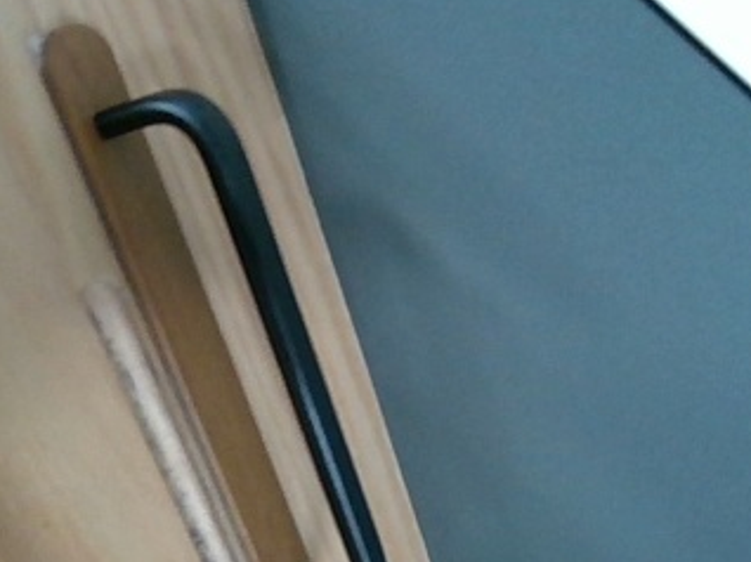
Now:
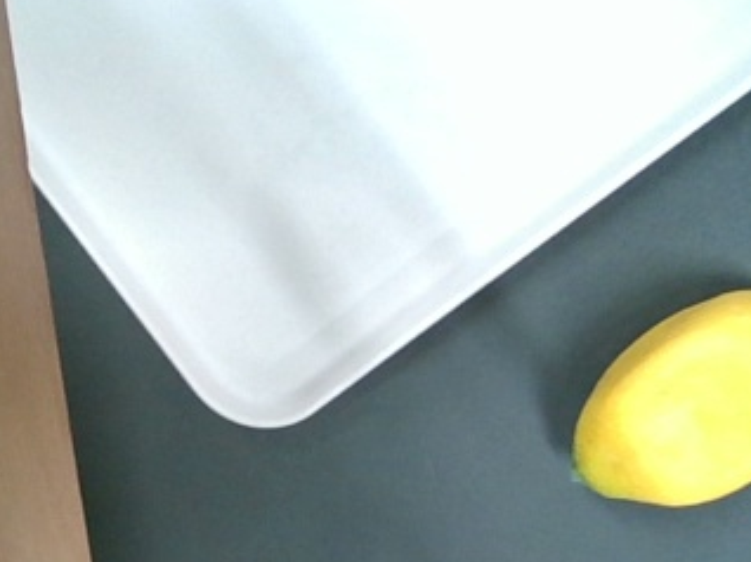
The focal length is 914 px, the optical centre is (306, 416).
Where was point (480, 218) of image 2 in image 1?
out of view
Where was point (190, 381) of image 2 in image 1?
out of view
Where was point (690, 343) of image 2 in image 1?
out of view
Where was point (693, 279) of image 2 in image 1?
out of view
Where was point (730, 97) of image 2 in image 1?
out of view
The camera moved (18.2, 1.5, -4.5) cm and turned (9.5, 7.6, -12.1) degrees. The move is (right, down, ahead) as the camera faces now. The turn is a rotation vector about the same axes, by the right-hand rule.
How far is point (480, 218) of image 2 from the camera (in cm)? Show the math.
Match in image 1: out of view, so can't triangulate
Estimated depth ~ 31.6 cm
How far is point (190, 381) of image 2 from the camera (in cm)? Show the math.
Match in image 1: out of view, so can't triangulate
Estimated depth ~ 35.9 cm
